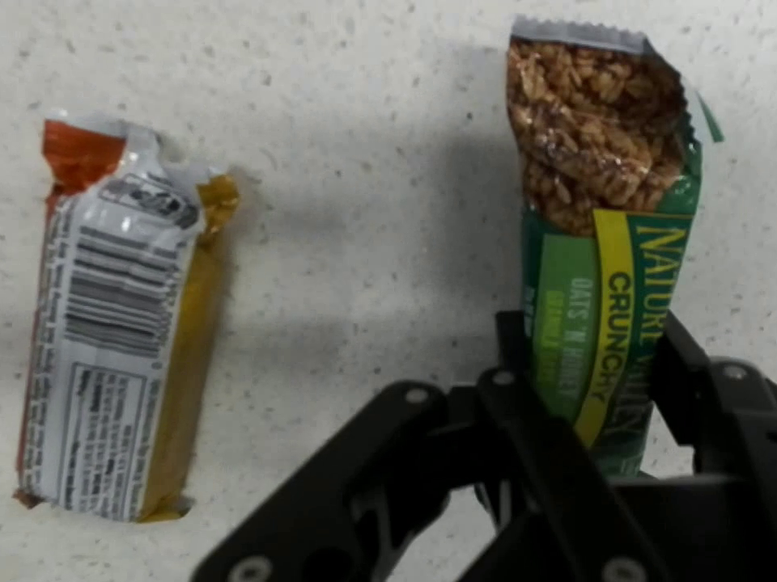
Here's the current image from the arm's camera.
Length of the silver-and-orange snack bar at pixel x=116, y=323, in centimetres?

~11.6 cm

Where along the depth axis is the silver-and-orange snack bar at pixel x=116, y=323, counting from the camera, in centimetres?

~15.3 cm

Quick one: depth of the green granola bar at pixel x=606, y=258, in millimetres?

~131 mm

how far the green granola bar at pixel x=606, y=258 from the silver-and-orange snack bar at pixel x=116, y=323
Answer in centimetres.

~12.5 cm

